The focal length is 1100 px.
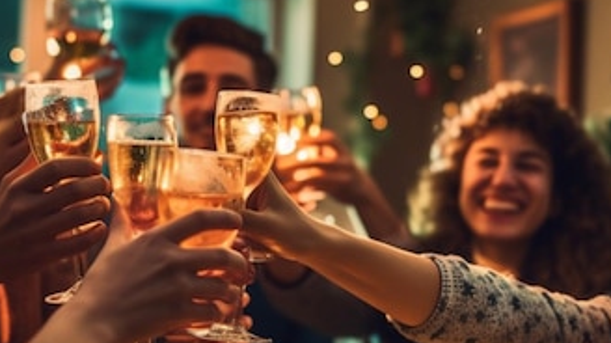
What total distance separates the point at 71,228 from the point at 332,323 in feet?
4.22

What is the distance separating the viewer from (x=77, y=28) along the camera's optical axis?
235cm

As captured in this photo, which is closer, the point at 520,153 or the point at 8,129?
the point at 8,129

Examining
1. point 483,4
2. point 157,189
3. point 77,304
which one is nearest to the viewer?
point 77,304

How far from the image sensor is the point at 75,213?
1.27 metres

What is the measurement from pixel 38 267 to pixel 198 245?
0.26m

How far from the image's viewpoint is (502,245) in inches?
99.9

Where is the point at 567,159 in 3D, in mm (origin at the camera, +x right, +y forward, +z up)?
(613, 2607, 28)

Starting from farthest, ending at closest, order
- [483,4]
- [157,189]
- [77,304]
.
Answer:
[483,4], [157,189], [77,304]

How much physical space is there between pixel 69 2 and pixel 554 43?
2.16 metres

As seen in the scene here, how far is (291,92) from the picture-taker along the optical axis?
2232mm

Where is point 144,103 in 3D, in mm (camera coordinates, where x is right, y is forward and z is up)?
(-662, 4520, 279)

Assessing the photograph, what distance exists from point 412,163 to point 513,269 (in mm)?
1933

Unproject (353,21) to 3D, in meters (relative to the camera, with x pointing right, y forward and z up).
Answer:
(0.19, 4.52, 0.61)

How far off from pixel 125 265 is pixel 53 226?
26 cm

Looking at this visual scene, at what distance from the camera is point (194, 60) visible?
2.78 meters

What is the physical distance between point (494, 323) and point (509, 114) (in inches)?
43.7

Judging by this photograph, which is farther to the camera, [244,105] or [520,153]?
[520,153]

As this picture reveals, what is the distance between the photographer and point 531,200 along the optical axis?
2.51 meters

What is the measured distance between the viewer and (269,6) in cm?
462

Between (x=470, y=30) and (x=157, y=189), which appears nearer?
(x=157, y=189)

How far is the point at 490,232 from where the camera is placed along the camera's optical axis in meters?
2.51

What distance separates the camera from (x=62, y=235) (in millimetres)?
1305
